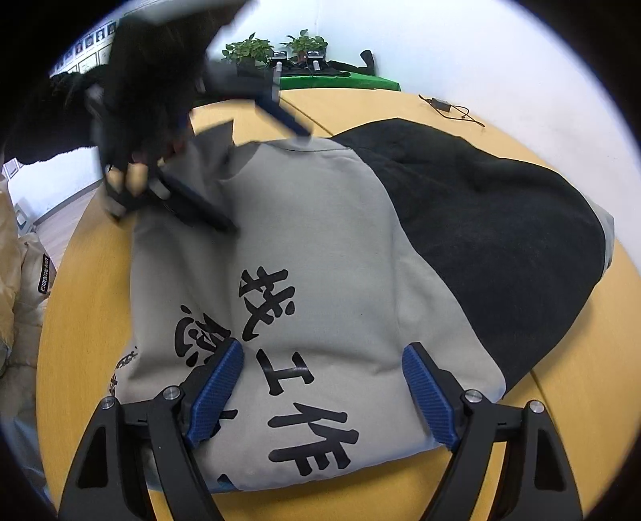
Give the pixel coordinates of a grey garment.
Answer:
(320,248)

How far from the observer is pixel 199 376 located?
0.080 metres

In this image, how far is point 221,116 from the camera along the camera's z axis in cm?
43.4

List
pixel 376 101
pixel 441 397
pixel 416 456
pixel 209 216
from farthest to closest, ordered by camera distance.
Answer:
pixel 376 101 > pixel 209 216 > pixel 416 456 > pixel 441 397

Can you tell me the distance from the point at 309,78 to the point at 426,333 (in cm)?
126.5

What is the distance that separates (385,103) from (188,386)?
73.4cm

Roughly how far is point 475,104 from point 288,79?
0.854m

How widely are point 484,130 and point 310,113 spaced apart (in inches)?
22.57

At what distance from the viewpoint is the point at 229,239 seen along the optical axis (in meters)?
0.147

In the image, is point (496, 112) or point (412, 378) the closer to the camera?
point (412, 378)

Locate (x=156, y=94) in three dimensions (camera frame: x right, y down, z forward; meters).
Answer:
(-0.104, -0.115, 0.098)

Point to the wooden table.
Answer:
[88,304]

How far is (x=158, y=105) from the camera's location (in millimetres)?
103

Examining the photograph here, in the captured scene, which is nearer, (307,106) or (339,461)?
(339,461)

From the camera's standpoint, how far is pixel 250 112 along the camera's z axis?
437mm

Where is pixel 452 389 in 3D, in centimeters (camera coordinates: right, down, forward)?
(4.7, 4.1, 7.2)

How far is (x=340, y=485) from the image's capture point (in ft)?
0.282

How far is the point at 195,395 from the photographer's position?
69mm

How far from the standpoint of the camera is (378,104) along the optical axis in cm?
52.4

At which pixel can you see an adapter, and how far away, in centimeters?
(448, 106), 59.6 centimeters
